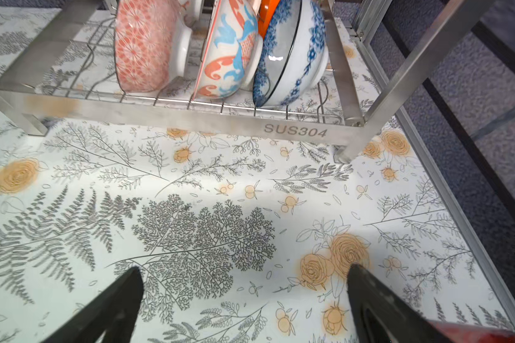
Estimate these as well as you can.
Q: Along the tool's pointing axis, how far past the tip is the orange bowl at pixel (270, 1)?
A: Roughly 25.1 cm ahead of the tips.
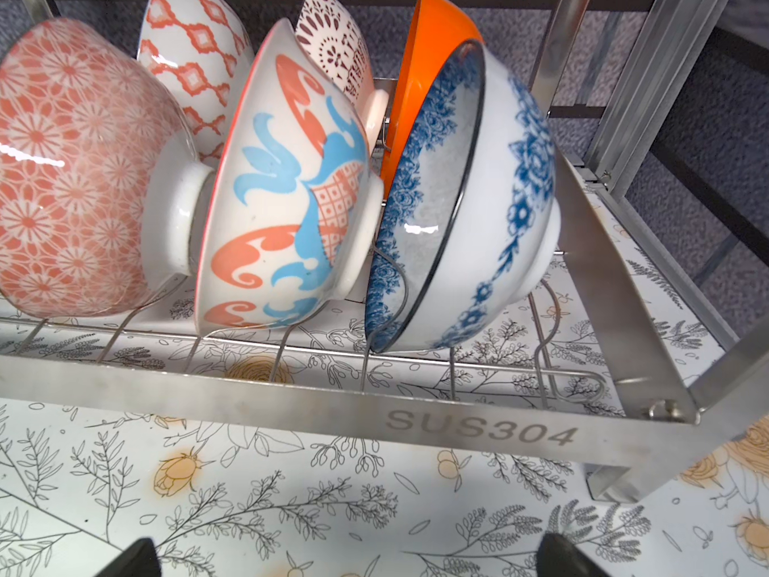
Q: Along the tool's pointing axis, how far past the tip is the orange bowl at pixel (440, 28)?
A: Roughly 18.4 cm ahead of the tips.
